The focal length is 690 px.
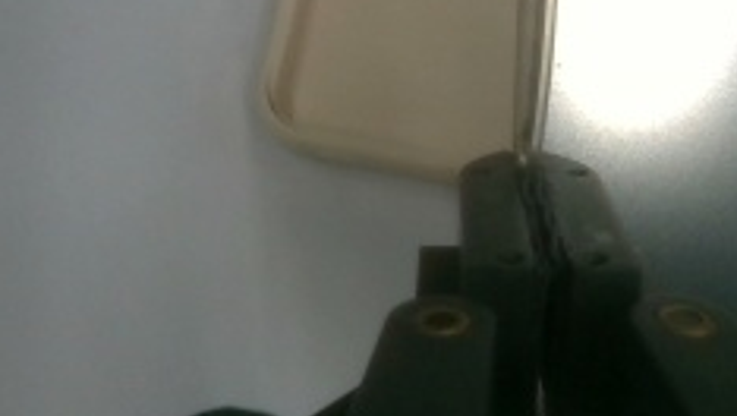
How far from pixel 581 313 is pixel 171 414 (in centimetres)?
12.0

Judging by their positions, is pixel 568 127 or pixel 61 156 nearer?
pixel 568 127

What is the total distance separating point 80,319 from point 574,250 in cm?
12.9

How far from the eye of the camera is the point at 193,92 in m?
0.181

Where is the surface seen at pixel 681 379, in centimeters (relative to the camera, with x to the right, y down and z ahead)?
(2.8, 1.6, 5.9)

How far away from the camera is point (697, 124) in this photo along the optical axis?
10.6cm

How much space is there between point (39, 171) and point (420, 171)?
9.2 centimetres

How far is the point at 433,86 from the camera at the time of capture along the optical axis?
0.192 metres

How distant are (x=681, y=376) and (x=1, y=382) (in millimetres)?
150

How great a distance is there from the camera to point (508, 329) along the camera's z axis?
0.076 metres

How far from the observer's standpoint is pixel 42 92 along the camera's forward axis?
17.5 centimetres

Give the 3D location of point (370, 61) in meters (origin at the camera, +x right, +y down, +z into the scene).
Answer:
(0.001, -0.041, 0.190)

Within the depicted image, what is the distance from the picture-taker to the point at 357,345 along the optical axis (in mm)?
175

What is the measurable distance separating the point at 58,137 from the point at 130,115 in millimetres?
17

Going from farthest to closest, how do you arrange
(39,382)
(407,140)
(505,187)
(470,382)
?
(407,140) > (39,382) > (505,187) > (470,382)

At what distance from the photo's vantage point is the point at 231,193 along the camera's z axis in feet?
0.583

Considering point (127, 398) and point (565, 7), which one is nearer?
point (565, 7)

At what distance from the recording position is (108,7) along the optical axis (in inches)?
7.13

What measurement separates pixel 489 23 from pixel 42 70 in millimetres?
119

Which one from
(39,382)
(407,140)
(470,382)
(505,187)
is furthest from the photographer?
(407,140)

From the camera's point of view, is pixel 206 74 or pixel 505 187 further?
pixel 206 74

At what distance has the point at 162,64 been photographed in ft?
0.593

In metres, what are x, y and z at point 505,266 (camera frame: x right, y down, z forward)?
(0.015, 0.006, 0.076)
